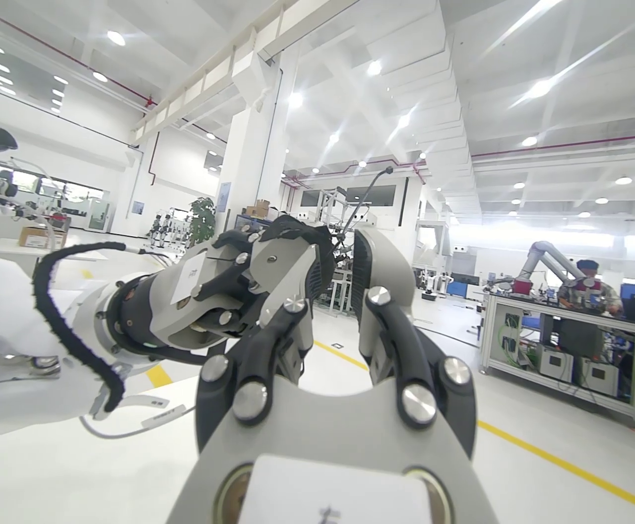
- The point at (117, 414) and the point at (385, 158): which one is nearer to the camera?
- the point at (117, 414)
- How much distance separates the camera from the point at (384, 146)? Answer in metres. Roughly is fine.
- 6.2 m
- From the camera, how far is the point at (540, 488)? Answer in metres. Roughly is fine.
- 1.1 m
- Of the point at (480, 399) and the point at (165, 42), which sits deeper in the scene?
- the point at (165, 42)
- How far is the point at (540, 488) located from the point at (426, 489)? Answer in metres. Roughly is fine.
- 2.0 m
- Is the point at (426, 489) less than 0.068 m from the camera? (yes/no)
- yes
